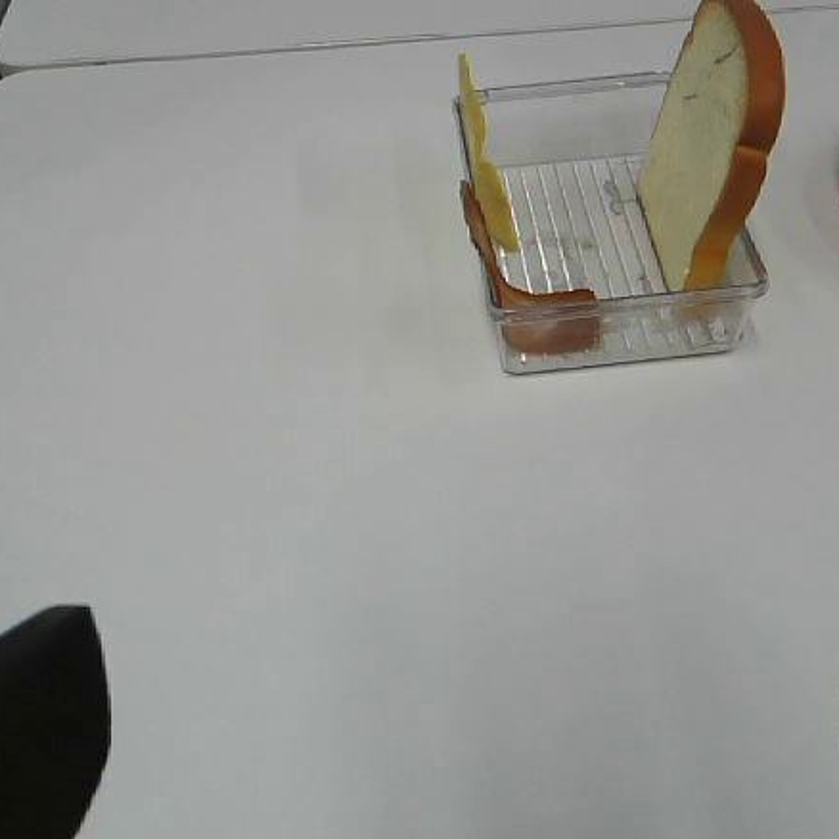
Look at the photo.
[request] What is the remaining forward travel for the fingers to reach the bread slice seen at (721,113)? Reply in plain English.
[reply] About 36.3 centimeters along the axis.
[request] how far is the bread slice seen at (721,113) off the gripper centerline, left or right? Reply in plain English.
[reply] 11.9 centimeters right.
